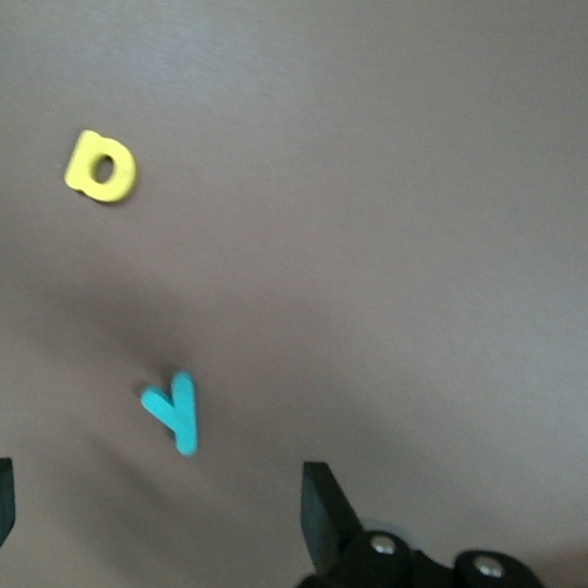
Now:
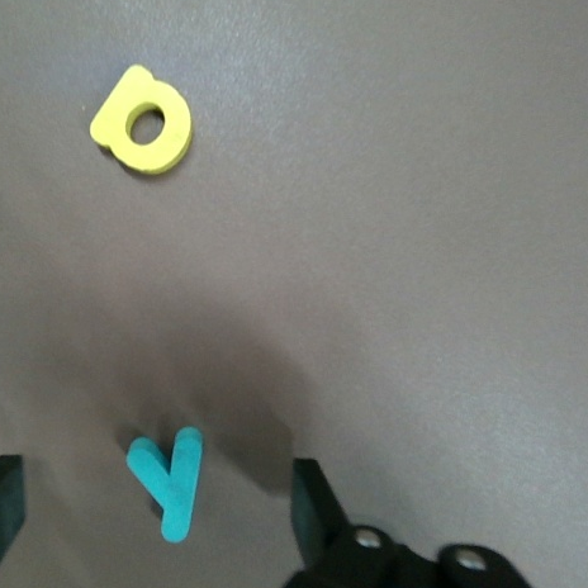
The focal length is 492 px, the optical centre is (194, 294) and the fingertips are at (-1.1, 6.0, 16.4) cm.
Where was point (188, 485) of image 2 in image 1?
[189, 413]
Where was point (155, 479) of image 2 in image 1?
[165, 412]
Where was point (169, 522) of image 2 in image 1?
[181, 441]
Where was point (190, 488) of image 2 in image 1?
[191, 415]
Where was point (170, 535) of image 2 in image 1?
[184, 450]
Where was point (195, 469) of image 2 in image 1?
[191, 401]
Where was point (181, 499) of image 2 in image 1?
[186, 424]
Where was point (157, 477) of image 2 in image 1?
[166, 410]
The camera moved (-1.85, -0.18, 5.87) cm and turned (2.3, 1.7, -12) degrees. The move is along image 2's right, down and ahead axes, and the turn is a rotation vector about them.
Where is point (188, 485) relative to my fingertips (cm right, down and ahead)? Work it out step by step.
Same point in image 1: (189, 413)
Lens distortion: small
With the camera's turn undone = (189, 413) rotated by (-2.3, -1.7, 12) degrees = (147, 429)
Parallax in y = 429 - 485 = -56 px
Pixels from centre = 429 - 294 = 135 px
Depth = (focal length × move down - pixels from centre × move ahead) / parallax = (492 × (-0.18) - 135 × 5.87) / (-56) = (-88.56 - 792.45) / (-56) = -881.01 / (-56) = 15.7 cm
Right of the camera = (x - centre x) × depth / focal length = (188 - 194) × 15.7 / 492 = -0.2 cm
Down from the camera = (y - centre y) × depth / focal length = (485 - 294) × 15.7 / 492 = 6.1 cm
From the fingertips = (right, down, depth) - fingertips = (-0.2, 6.1, 15.7) - (-1.1, 6.0, 16.4) = (0.9, 0.1, -0.7) cm
Between the fingers? yes
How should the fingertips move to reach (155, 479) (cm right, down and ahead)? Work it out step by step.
Same point in image 1: (165, 412)
Lens distortion: small
With the camera's turn undone = (165, 412) rotated by (-2.3, -1.7, 12) degrees = (124, 423)
Parallax in y = 423 - 479 = -56 px
Pixels from centre = 423 - 294 = 129 px
Depth = (focal length × move down - pixels from centre × move ahead) / parallax = (492 × (-0.18) - 129 × 5.87) / (-56) = (-88.56 - 757.23) / (-56) = -845.79 / (-56) = 15.1 cm
Right of the camera = (x - centre x) × depth / focal length = (155 - 194) × 15.1 / 492 = -1.2 cm
Down from the camera = (y - centre y) × depth / focal length = (479 - 294) × 15.1 / 492 = 5.7 cm
From the fingertips = (right, down, depth) - fingertips = (-1.2, 5.7, 15.1) - (-1.1, 6.0, 16.4) = (-0.1, -0.3, -1.3) cm
Between the fingers? yes
